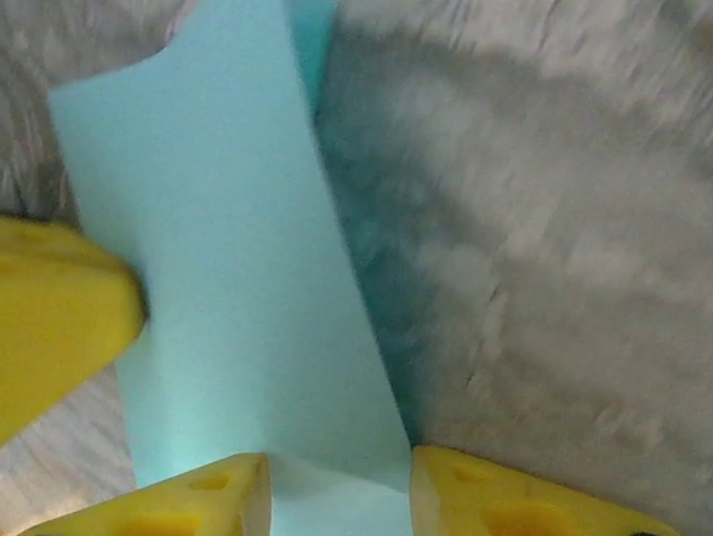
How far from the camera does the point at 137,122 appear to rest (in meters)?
0.11

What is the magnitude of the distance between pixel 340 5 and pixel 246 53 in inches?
0.70

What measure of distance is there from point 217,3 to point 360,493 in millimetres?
88

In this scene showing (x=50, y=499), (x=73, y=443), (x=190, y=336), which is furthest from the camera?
(x=50, y=499)

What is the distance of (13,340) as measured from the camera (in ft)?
0.33

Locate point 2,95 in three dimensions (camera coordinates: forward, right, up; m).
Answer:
(0.143, -0.094, 0.046)

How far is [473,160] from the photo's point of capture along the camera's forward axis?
7.5cm

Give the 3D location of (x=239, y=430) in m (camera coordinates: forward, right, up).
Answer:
(0.115, -0.024, -0.034)

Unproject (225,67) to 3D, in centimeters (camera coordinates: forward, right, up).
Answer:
(9.1, -2.2, 3.3)

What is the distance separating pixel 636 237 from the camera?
2.60 inches

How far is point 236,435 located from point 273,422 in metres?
0.01

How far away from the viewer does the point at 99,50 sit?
0.11m

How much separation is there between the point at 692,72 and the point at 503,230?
0.03m

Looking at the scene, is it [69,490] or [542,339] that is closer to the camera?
[542,339]

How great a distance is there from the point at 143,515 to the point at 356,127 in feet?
0.20

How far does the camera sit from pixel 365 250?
0.292 feet

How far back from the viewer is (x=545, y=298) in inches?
2.93

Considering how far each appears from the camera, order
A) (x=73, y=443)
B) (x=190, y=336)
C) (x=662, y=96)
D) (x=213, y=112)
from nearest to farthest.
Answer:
(x=662, y=96) → (x=213, y=112) → (x=190, y=336) → (x=73, y=443)

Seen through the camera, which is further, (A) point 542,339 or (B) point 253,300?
(B) point 253,300

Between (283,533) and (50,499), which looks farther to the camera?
(50,499)

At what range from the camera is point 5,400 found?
3.94 inches

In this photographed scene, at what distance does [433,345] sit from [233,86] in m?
0.05

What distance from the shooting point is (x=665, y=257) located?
65 mm
